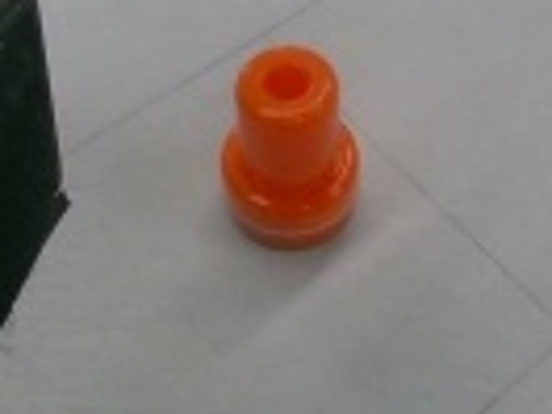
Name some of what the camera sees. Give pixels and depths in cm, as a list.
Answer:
- small orange plastic peg [286,148]: 15.7 cm

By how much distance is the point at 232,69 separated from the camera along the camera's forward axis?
196 millimetres

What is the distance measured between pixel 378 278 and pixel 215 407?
0.04 meters

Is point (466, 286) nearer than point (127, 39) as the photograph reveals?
Yes

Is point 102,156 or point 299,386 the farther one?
point 102,156

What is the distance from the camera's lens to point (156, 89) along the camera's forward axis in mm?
194

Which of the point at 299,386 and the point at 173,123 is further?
the point at 173,123

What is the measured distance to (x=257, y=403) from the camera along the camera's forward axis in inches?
6.24

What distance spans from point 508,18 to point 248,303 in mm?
89

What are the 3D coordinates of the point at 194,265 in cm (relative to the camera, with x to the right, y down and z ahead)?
(-1.5, 1.1, 17.2)

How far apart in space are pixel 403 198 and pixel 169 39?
64mm

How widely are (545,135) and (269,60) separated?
0.07m

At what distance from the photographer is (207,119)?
7.45 inches

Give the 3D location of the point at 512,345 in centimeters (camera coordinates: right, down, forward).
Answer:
(4.2, 2.4, 16.2)

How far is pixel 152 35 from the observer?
202mm

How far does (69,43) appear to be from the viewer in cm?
20.1

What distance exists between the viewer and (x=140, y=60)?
0.20 meters

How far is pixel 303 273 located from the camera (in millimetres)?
171
